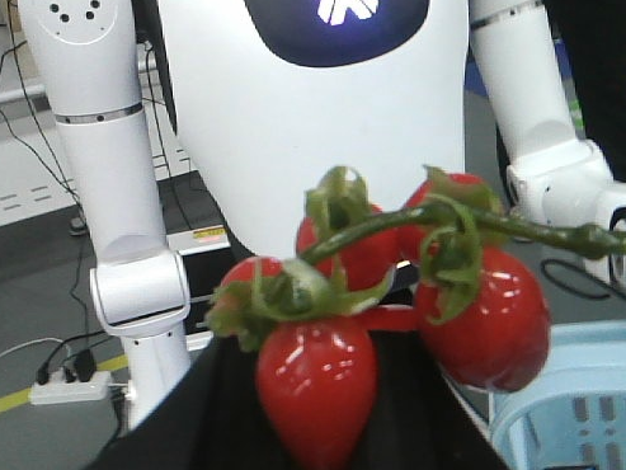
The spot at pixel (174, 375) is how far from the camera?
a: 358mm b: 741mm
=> b
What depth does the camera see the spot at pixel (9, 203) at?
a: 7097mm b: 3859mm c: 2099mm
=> c
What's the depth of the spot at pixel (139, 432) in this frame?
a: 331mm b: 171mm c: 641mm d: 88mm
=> d
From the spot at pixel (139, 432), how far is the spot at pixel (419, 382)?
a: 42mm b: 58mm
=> a
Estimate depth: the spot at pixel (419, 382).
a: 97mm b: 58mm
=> a
